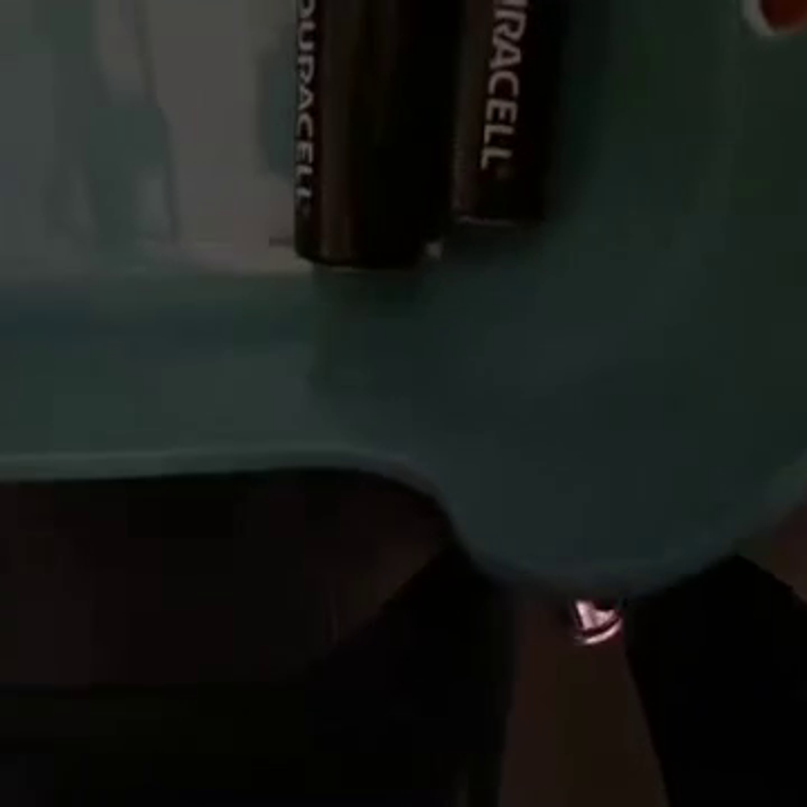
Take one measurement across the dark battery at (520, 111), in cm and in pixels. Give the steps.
True size ≈ 1.1 cm
Edge pixels: (457, 106), (558, 114)
Apparent size = √((558 - 457)² + (114 - 106)²) = 101 px
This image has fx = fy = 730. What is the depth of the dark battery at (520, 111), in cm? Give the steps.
Depth = focal length × true size / apparent size = 730 × 1.1 / 101 = 8.0 cm
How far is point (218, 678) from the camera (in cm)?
11.3
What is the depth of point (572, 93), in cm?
7.6
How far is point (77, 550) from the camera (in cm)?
10.4
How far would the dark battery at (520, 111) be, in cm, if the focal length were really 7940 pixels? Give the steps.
Depth = focal length × true size / apparent size = 7940 × 1.1 / 101 = 86.5 cm
